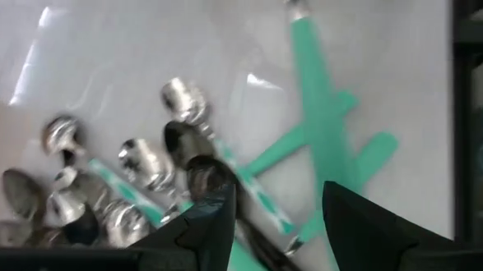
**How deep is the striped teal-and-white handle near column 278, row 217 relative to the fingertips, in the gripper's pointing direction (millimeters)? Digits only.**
79

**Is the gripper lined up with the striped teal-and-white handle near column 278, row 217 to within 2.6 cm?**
No

